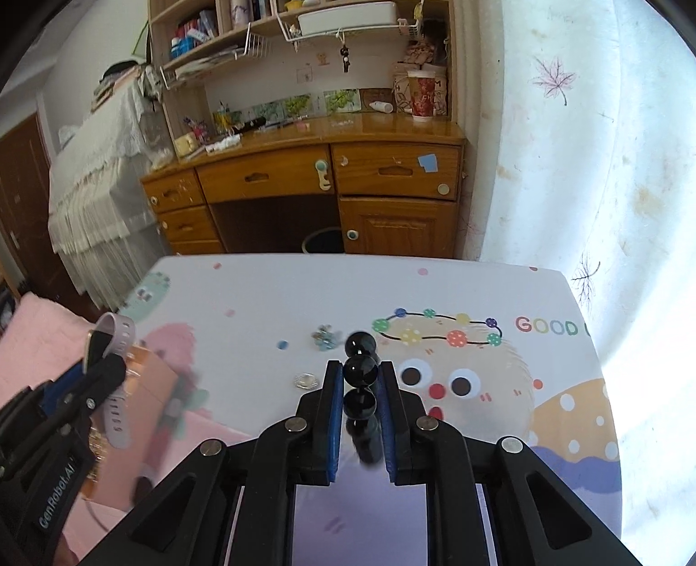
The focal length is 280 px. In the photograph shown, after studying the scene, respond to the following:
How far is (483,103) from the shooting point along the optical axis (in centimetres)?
42.1

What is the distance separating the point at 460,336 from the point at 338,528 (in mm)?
208

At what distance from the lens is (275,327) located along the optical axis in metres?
0.293

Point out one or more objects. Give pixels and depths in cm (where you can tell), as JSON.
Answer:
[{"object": "small round brooch", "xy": [307, 380], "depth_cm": 24.0}, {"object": "black bead bracelet", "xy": [359, 370]}, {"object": "pale flower earring", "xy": [326, 337], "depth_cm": 27.6}, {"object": "cartoon-print cloth", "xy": [545, 327], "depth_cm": 24.6}]

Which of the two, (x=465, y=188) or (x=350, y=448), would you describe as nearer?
(x=350, y=448)

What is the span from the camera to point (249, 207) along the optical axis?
3.513 ft

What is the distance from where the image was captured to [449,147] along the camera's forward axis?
0.618 meters

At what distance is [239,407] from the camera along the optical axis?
0.739 ft

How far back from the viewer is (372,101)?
103.9 cm

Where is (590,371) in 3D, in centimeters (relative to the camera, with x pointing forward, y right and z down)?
(19.4, 25.2, 8.7)

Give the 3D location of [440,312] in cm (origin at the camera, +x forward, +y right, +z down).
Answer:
(28.2, 9.9, 3.1)

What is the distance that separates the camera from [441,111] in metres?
0.852

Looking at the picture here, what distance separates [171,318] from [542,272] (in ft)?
1.681

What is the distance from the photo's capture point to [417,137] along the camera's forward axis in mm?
625

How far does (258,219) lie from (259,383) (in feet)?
3.398

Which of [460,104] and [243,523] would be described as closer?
[243,523]

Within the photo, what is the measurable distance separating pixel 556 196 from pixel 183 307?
0.546 metres

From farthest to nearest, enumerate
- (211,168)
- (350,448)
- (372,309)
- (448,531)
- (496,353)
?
(211,168) > (372,309) > (496,353) > (350,448) > (448,531)
